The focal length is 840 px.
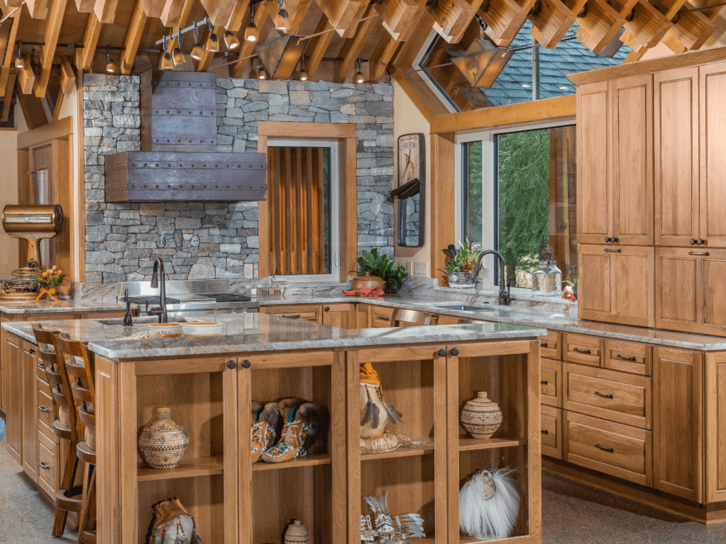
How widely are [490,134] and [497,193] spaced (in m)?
0.51

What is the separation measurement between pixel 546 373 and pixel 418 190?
2887mm

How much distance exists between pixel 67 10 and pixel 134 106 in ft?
3.23

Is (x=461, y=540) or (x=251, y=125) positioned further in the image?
(x=251, y=125)

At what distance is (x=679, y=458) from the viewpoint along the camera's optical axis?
4544 millimetres

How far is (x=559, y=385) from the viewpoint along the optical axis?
5.30 meters

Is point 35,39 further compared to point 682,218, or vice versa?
point 35,39

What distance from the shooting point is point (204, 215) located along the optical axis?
7634 millimetres

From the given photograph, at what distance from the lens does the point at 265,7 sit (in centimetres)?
524

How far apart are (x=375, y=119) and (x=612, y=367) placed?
4.02 meters

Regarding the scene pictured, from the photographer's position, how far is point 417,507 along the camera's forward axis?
3.74 meters

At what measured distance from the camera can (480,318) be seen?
19.5ft

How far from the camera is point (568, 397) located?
5.25m

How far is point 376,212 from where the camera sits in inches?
323

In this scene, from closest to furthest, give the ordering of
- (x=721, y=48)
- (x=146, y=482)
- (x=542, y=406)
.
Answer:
(x=146, y=482), (x=721, y=48), (x=542, y=406)

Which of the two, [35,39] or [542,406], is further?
[35,39]

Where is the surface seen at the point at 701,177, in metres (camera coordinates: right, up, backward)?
(1.88, 0.53, -4.67)

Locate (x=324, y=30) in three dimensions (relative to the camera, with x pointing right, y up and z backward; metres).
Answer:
(-0.34, 2.16, -7.53)

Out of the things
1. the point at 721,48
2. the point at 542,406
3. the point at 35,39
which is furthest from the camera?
the point at 35,39

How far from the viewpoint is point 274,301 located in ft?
23.9

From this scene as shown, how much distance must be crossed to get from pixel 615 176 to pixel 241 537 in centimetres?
320

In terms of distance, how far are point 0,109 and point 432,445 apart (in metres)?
7.16

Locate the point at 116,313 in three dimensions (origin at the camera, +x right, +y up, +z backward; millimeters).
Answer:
(-1976, -335, -6778)
